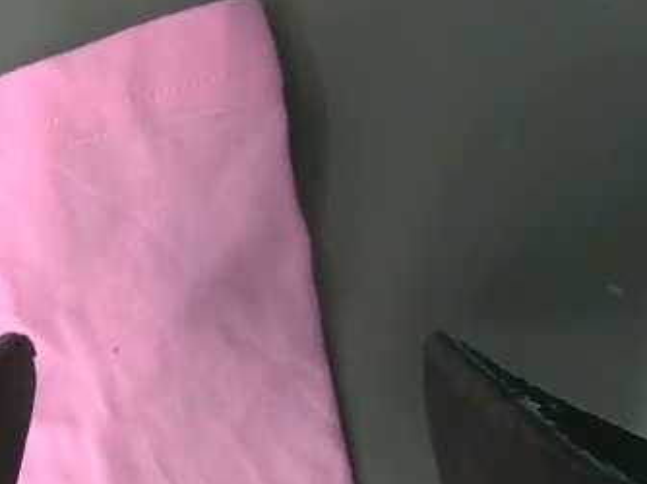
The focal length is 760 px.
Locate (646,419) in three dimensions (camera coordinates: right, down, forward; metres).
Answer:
(0.062, 0.034, 0.153)

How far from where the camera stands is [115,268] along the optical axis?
0.571ft

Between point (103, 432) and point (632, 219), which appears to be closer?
point (632, 219)

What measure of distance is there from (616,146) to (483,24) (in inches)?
1.32

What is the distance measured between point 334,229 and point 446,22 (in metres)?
0.047

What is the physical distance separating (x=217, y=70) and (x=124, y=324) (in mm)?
63

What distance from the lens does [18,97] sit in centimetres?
17.2

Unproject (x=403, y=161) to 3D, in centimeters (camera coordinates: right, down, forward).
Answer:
(1.6, -1.6, 15.5)

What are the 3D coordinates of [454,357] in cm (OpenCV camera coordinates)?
(2.2, 2.0, 13.5)

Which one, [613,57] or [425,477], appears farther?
[425,477]

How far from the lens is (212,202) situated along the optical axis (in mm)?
166

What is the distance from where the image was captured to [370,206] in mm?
159

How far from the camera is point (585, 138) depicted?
0.147m

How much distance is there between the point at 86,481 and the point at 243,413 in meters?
0.049

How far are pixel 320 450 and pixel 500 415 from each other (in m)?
0.069

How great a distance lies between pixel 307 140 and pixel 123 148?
43mm

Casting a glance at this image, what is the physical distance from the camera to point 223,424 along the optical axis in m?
0.174

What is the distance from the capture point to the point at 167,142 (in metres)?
0.166

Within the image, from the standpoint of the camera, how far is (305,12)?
155 mm

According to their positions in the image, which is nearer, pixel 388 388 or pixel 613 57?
pixel 613 57

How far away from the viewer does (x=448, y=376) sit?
0.136 m
